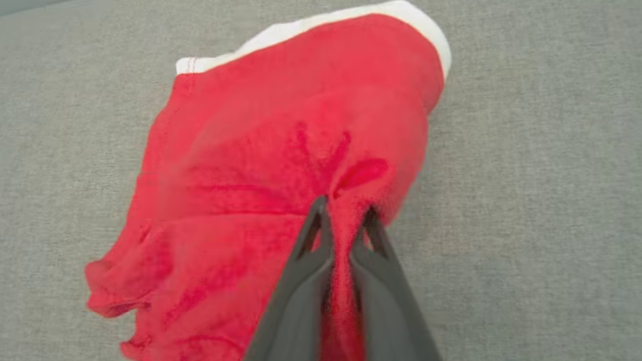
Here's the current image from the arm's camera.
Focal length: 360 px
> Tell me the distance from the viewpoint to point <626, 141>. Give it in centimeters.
Approx. 16.4cm
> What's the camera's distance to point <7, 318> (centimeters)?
Approx. 20.7cm
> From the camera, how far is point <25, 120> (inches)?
Approx. 9.4in
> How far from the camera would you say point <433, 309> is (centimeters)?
Approx. 16.5cm
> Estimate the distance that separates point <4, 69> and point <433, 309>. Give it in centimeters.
Approx. 32.8cm
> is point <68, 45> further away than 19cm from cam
Yes
